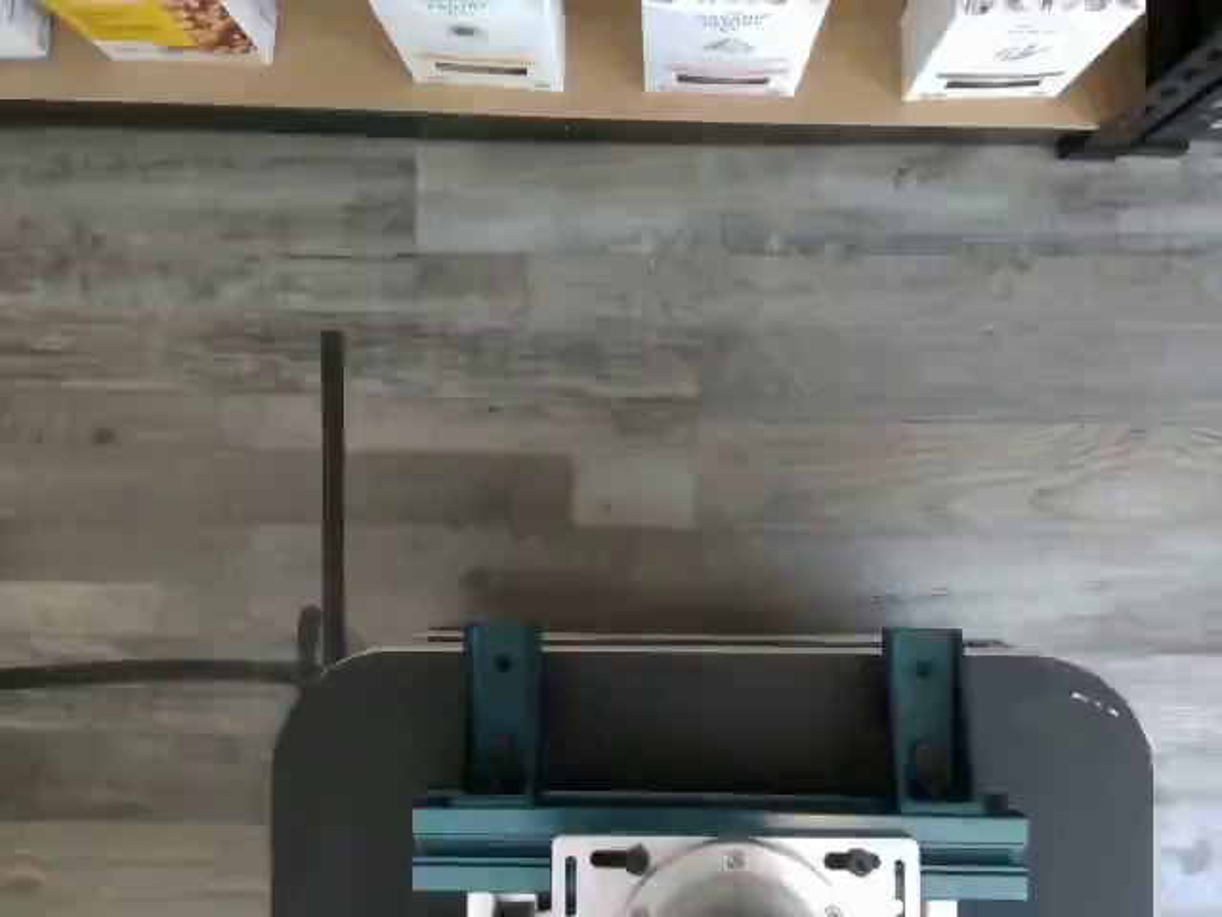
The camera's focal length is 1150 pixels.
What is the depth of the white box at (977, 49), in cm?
84.0
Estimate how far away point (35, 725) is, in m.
1.00
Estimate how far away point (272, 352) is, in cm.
99.8
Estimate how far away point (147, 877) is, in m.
1.00
